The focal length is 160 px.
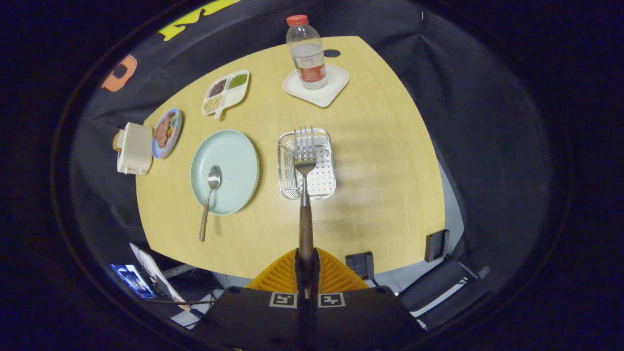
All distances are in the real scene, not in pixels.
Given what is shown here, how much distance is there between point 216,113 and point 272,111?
0.163 meters

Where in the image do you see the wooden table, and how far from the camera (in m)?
(378, 161), 0.284 m

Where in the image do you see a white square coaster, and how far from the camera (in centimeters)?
(333, 88), 31.3 centimeters

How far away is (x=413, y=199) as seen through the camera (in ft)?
0.862

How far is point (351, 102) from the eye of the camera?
0.307 meters

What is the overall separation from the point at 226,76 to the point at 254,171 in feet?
1.331

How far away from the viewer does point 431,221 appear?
0.812 ft

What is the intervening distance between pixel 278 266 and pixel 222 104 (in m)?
0.452

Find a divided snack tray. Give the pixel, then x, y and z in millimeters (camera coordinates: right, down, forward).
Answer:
[225, 92], at (-250, -276, 354)

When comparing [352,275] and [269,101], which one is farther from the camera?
[269,101]

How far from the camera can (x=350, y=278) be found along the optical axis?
0.082m

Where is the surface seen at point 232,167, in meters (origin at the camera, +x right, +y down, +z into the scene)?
(-0.180, -0.022, 0.332)

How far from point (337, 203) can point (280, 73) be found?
41.2 centimetres

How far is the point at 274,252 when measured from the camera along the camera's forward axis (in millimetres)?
296

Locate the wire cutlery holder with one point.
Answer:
(328,141)

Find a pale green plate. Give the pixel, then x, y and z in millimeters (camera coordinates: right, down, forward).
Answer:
(236, 156), at (-169, -50, 331)

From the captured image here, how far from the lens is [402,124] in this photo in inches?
11.14

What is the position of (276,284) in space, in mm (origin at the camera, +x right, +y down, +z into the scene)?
(-23, 77, 75)

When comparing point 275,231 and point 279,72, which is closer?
point 275,231

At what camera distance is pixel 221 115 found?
14.37 inches

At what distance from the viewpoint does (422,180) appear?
0.264 metres

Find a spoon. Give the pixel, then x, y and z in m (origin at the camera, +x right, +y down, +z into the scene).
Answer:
(214, 177), at (-0.228, 0.005, 0.328)

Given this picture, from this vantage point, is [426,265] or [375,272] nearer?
[375,272]
